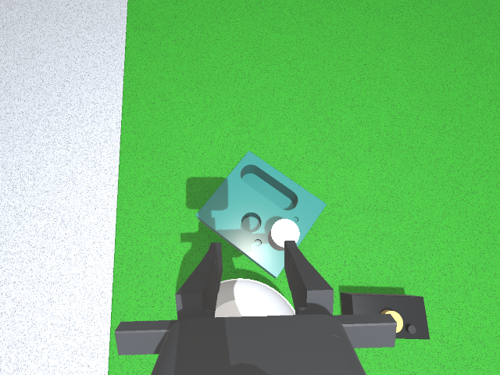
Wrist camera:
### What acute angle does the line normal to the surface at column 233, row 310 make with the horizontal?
90°

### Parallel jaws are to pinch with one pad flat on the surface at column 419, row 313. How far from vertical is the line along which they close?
0°

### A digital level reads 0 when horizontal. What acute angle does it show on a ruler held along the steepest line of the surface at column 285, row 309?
65°

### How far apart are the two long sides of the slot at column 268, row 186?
1.2 in

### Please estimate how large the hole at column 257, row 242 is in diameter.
0.4 in

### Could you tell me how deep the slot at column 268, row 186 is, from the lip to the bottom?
1.4 in

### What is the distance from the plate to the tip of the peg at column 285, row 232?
1.8 in

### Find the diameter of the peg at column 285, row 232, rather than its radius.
1.3 in

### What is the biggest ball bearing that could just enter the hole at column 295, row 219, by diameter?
0.3 in

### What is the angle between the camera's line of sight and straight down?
18°

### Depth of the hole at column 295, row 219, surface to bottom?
0.2 in

